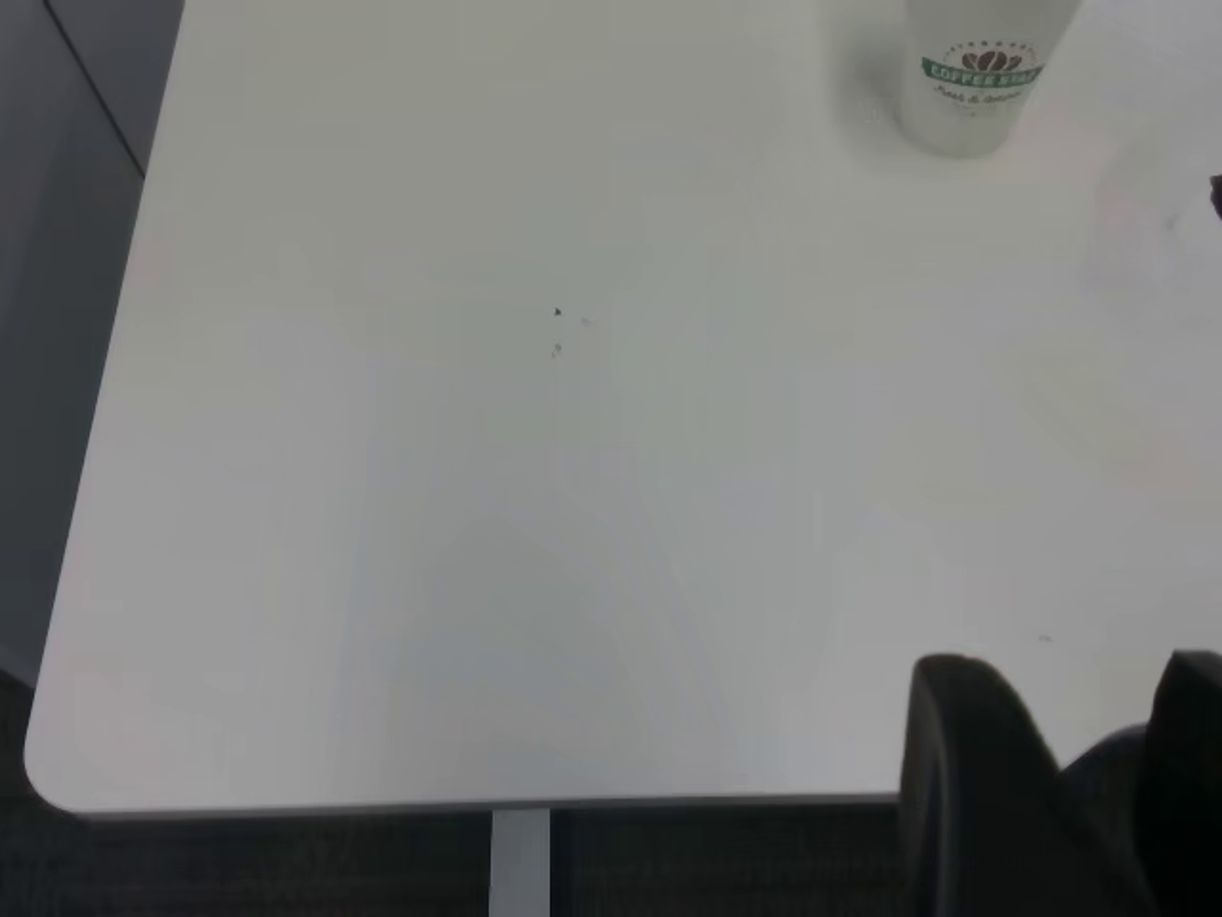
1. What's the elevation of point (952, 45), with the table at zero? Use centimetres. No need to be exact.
7 cm.
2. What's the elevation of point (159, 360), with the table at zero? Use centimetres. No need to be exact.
0 cm.
